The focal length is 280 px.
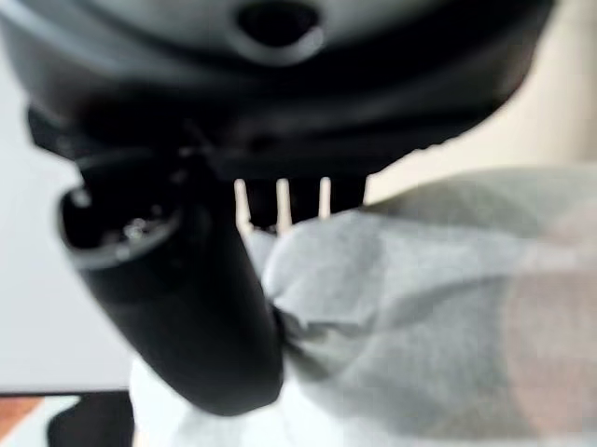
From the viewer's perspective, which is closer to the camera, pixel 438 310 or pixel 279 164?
pixel 279 164

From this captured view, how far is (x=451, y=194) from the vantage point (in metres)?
0.105

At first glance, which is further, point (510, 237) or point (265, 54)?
point (510, 237)

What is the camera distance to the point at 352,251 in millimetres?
101

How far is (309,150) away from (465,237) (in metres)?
0.068

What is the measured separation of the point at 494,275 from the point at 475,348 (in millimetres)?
24

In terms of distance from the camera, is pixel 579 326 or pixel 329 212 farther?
pixel 329 212

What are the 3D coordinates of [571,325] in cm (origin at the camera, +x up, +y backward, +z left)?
(-2.7, -8.2, -8.1)

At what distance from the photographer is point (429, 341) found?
89 mm

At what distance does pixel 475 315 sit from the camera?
0.088m

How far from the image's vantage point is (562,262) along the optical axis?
8.8cm

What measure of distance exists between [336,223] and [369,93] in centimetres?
6.3

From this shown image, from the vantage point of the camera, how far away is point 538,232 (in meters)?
0.092

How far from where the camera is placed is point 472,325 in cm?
8.8

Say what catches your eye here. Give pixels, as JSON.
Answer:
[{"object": "cushion", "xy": [429, 308]}]

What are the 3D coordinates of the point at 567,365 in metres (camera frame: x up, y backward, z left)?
(-0.038, -0.080, -0.077)

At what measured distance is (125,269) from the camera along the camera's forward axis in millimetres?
54

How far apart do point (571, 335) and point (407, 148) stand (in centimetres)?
7.6
